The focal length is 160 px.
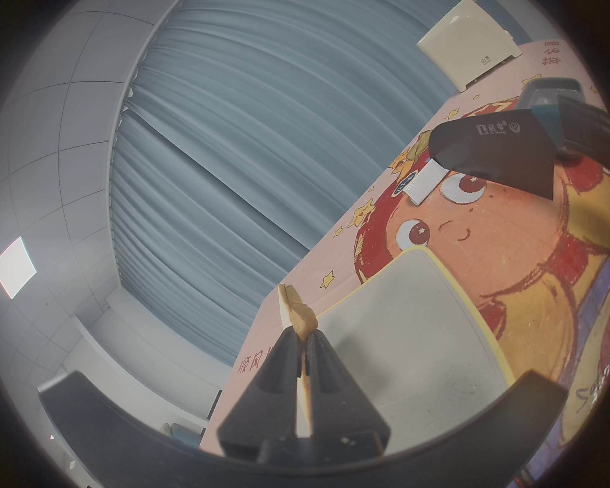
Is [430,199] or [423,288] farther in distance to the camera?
[430,199]

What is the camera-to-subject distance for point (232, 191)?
971mm

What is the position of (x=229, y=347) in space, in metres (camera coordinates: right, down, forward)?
(-1.117, 1.539, 2.091)

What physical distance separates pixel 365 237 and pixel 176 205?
1.429 metres

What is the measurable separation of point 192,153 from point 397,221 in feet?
4.011

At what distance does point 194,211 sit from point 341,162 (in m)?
1.079

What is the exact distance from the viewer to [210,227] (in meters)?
1.138

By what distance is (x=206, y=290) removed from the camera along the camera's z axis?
152.2 centimetres

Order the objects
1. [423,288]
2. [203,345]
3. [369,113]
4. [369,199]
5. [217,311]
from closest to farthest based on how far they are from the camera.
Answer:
[423,288]
[369,199]
[369,113]
[217,311]
[203,345]

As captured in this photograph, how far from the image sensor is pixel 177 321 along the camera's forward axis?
6.797 ft

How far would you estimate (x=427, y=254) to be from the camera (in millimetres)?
130

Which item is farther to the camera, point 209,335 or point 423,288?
point 209,335

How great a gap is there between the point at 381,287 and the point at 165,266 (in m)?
2.104

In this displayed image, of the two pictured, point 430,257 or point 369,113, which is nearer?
point 430,257

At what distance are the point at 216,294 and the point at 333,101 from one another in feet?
6.003

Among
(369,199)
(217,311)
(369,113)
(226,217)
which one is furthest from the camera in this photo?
(217,311)

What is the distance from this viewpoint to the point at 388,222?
22.9 centimetres

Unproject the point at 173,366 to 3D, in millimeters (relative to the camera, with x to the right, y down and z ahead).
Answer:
(-2377, 2229, 2059)

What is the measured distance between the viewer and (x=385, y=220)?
24.0 centimetres

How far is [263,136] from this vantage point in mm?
820

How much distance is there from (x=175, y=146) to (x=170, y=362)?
3436 millimetres

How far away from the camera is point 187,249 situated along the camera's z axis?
4.246 ft

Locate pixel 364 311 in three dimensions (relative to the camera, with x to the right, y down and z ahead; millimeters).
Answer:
(62, 70, 159)
